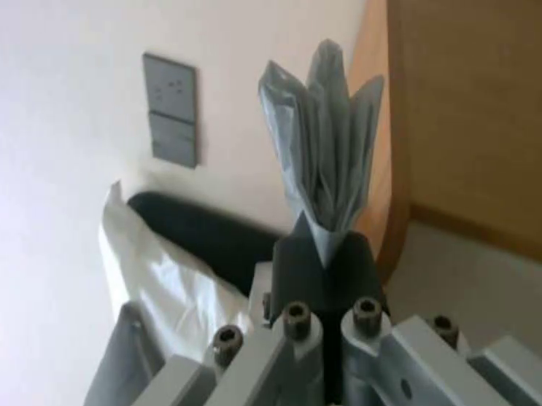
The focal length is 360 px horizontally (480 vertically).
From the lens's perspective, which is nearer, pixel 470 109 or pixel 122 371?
pixel 470 109

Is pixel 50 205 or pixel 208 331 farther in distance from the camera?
pixel 50 205

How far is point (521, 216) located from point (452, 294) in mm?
57

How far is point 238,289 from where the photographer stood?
751mm

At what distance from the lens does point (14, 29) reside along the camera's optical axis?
60.7 centimetres

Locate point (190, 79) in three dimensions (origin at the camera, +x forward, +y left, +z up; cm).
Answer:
(58.6, 13.1, 15.3)

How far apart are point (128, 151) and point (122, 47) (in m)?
0.18

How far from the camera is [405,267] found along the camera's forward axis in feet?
0.74

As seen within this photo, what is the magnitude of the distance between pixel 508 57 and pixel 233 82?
1.279ft

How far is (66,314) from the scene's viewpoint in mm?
1226

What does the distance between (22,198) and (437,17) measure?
0.94 meters

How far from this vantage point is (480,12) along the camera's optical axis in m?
0.33

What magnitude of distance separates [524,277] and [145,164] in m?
0.66

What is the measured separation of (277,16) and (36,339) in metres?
1.41

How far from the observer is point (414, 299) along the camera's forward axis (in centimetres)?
24.3

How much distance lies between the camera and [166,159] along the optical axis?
0.70m

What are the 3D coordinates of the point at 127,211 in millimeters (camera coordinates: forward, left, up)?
(727, 285, -11)

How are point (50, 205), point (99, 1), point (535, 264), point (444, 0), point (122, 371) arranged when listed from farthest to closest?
1. point (50, 205)
2. point (122, 371)
3. point (99, 1)
4. point (444, 0)
5. point (535, 264)

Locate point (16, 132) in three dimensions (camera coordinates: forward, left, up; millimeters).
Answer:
(746, 518, 109)

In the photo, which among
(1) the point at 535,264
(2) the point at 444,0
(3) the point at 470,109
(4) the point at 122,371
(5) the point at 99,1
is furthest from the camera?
(4) the point at 122,371

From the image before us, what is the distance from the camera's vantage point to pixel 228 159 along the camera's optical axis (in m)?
0.67

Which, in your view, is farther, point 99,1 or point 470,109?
point 99,1

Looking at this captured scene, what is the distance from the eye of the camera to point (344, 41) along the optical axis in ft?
1.62
